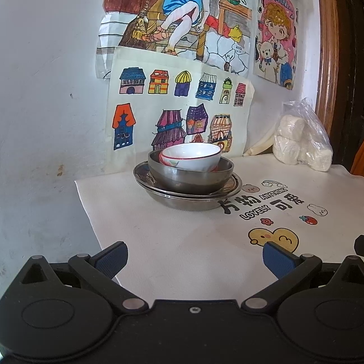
> Report the point-to-point distance between the wall near (25, 112) and point (286, 136).
~61.5 cm
> checking depth order, point (222, 355) or point (125, 214) nearer the camera?
Point (222, 355) is closest.
> Please give distance of the steel bowl near (190, 178) from point (335, 250).
Close to 22.1 cm.
> Distance from camera: which is greater, the wall near (25, 112) or point (265, 165)?
Point (265, 165) is further away.
